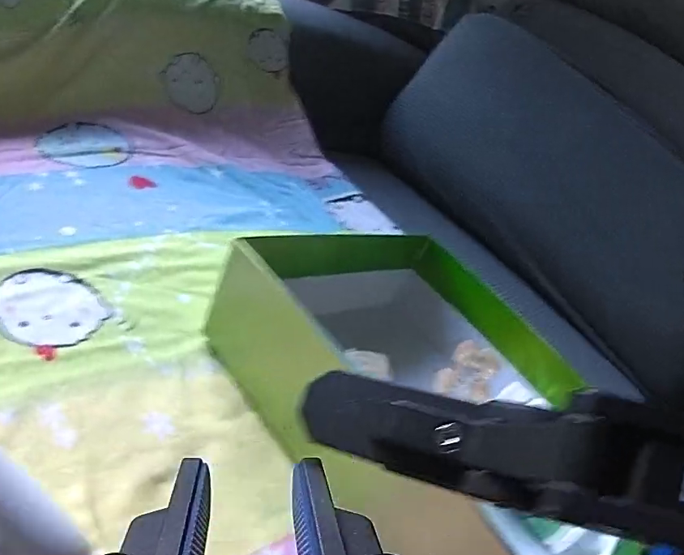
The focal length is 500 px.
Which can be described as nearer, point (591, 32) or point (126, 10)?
point (126, 10)

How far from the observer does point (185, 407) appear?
254 millimetres

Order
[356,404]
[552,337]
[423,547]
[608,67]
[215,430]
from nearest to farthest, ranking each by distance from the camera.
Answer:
[356,404], [423,547], [215,430], [552,337], [608,67]

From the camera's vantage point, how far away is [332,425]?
0.110 metres

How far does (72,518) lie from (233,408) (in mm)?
111

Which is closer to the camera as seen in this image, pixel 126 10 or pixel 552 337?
pixel 126 10

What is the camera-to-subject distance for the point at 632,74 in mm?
749

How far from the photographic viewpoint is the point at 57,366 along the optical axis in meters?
0.238

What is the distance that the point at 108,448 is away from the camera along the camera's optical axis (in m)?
0.214

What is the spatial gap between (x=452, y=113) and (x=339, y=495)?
26.86 inches

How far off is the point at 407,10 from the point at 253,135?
23.09 inches

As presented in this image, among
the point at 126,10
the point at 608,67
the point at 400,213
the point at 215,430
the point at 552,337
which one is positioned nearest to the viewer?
the point at 215,430

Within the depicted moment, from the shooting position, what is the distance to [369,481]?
0.704 ft

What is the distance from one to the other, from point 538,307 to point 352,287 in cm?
39.0

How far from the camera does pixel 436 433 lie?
93 millimetres

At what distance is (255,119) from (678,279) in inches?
25.01

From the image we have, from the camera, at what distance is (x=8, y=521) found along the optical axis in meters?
0.116

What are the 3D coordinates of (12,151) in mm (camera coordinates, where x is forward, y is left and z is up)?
(394, 306, 132)

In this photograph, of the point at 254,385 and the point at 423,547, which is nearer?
the point at 423,547

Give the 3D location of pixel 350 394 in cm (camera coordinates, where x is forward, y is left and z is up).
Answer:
(11.1, -0.2, -2.6)

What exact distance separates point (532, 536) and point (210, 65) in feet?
1.975

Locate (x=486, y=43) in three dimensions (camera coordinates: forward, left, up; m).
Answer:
(0.774, -0.260, 0.405)

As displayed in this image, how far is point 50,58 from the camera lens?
1.474 feet
